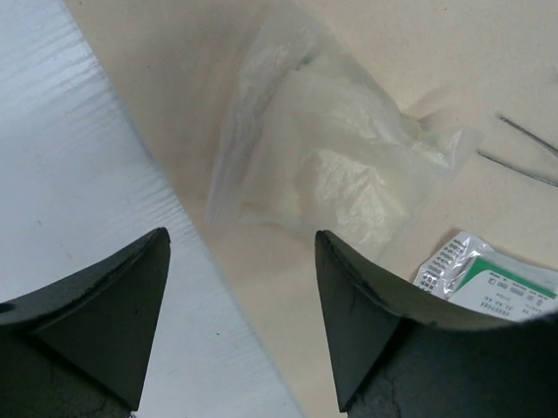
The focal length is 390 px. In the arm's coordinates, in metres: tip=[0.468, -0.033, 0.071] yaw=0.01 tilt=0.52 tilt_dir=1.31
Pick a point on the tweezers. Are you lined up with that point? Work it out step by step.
Tweezers: at (557, 153)
Where the gripper would land: (232, 190)
Offset right in the picture ≈ 0.182 m
Offset up in the picture ≈ 0.013 m
Picture right, in the arm's axes = (cos(yaw), sin(yaw)) = (cos(0.01), sin(0.01)) = (1.000, 0.010)
Picture up, in the arm's axes = (-sin(yaw), cos(yaw)) = (-0.010, 1.000)
Move = offset right · picture right + offset up · picture up = 0.182 · (1.000, 0.010) + 0.013 · (-0.010, 1.000) = (0.182, 0.015) m
Target = tip + move = (0.468, -0.033) + (0.182, 0.015) = (0.650, -0.018) m
Length of the move = √(0.182² + 0.015²) = 0.183 m
Lined up (within 0.02 m)? 0.183 ≥ 0.02, so no
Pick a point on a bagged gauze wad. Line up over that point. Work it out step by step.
Bagged gauze wad: at (320, 153)
Where the gripper would land: (232, 190)
Offset right in the picture ≈ 0.044 m
Offset up in the picture ≈ 0.018 m
Picture right, in the arm's axes = (cos(yaw), sin(yaw)) = (cos(0.01), sin(0.01)) = (1.000, 0.010)
Picture up, in the arm's axes = (-sin(yaw), cos(yaw)) = (-0.010, 1.000)
Move = offset right · picture right + offset up · picture up = 0.044 · (1.000, 0.010) + 0.018 · (-0.010, 1.000) = (0.044, 0.018) m
Target = tip + move = (0.468, -0.033) + (0.044, 0.018) = (0.512, -0.015) m
Length of the move = √(0.044² + 0.018²) = 0.048 m
Already lined up (within 0.02 m)? 0.048 ≥ 0.02, so no
